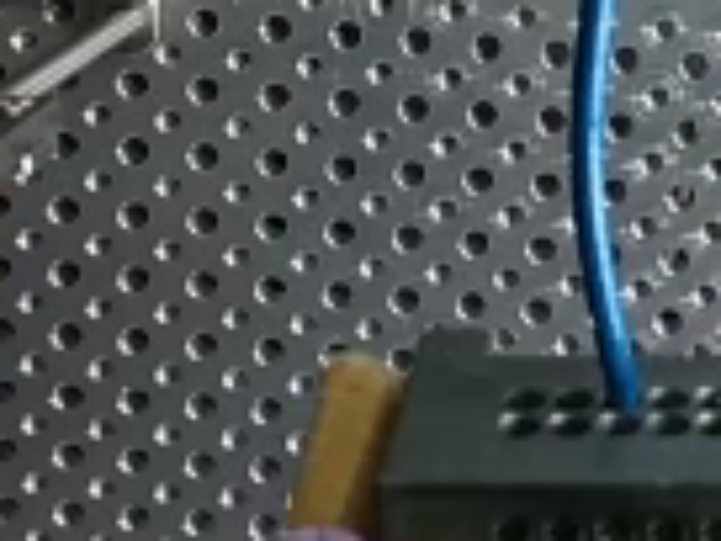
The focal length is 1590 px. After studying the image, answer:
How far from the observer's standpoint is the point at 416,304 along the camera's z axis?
490 mm

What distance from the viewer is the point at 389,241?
1.575 feet

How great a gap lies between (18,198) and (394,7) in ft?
0.412

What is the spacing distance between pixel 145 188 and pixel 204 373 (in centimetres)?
6.1

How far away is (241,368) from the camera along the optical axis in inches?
19.77

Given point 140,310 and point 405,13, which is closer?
point 405,13

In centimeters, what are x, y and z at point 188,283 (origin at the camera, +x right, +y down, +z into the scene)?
(-5.0, 0.4, 49.5)

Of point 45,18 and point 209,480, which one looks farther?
point 209,480

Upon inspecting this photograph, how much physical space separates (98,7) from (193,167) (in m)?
0.052

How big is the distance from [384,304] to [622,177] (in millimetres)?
82

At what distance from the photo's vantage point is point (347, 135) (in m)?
0.470

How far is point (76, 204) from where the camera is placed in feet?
1.626

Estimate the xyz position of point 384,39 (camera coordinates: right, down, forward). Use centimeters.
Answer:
(0.6, -6.6, 45.8)

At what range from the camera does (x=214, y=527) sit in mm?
524

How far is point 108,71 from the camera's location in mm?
475

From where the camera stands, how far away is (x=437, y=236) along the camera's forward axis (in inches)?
18.77

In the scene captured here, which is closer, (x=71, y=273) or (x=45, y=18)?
(x=45, y=18)
